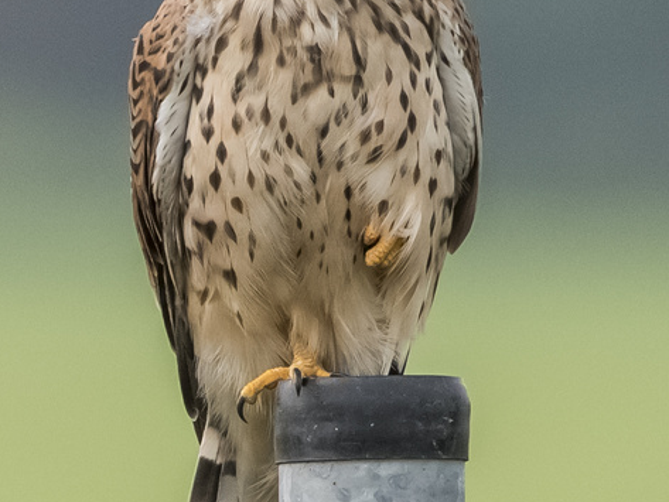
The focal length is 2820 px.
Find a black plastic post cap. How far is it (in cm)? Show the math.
Location: (374, 420)
Endpoints: (276, 422), (470, 416)
Size in pixels = √((470 − 276)² + (422 − 416)²) = 194 px
Actual size ≈ 6.5 cm
Distance from the camera = focal length × actual size / size in pixels = 2820 × 6.5 / 194 = 94.5 cm
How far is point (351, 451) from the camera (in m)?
0.944
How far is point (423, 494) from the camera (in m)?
0.940
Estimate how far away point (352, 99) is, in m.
1.410
